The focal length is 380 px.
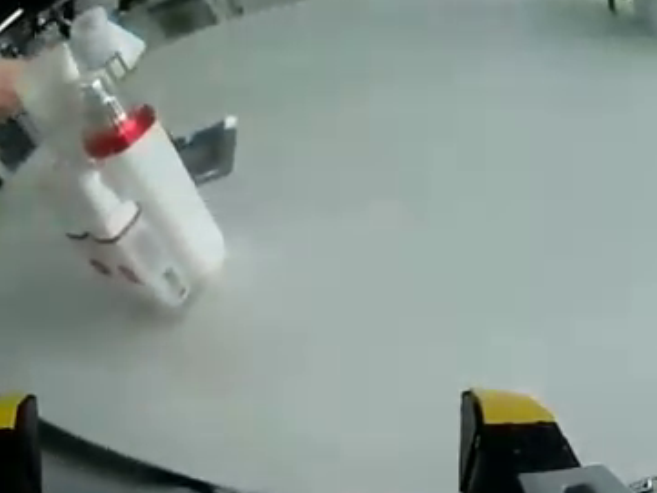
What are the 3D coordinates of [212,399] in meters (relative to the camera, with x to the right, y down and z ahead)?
(-0.063, 0.088, 0.201)

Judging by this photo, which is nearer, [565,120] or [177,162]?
[177,162]

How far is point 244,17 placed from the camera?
3.376 ft

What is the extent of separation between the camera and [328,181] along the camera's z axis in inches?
12.49

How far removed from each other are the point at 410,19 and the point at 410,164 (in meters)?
0.458

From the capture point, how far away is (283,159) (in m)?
0.358

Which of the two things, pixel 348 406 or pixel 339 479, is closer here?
pixel 339 479

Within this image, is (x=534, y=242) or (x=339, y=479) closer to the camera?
(x=339, y=479)

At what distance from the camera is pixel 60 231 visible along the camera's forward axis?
37.8cm

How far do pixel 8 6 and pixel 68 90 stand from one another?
19.097ft

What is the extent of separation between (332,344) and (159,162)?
14.3 centimetres

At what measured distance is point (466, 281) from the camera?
0.725ft

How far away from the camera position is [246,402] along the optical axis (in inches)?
7.72

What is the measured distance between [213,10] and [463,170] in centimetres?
198.5

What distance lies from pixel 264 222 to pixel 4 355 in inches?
10.88

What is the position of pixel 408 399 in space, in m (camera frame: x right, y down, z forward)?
(0.043, 0.076, 0.181)

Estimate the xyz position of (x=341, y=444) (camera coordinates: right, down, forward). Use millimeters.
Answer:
(10, 96, 171)

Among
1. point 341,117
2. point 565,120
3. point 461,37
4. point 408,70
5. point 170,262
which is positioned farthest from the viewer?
point 461,37

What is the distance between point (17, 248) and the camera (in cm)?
38.4

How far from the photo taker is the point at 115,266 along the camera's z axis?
21.2cm

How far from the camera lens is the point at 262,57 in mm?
628

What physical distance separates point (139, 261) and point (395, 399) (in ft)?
0.530

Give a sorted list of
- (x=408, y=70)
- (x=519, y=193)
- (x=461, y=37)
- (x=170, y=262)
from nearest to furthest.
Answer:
(x=170, y=262), (x=519, y=193), (x=408, y=70), (x=461, y=37)
